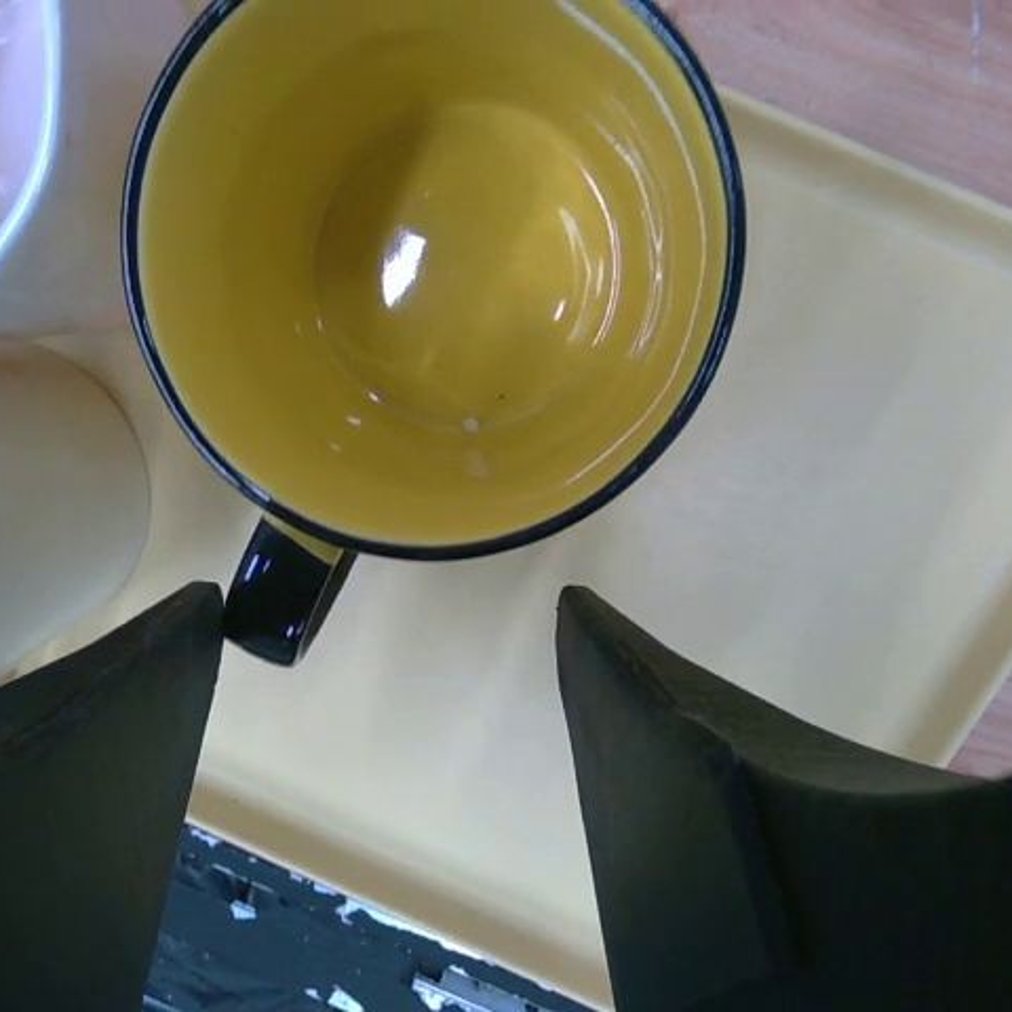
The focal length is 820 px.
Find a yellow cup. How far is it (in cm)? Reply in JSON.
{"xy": [435, 232], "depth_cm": 18.1}
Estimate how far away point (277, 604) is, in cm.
14.0
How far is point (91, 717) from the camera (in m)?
0.09
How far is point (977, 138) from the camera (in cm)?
17.9
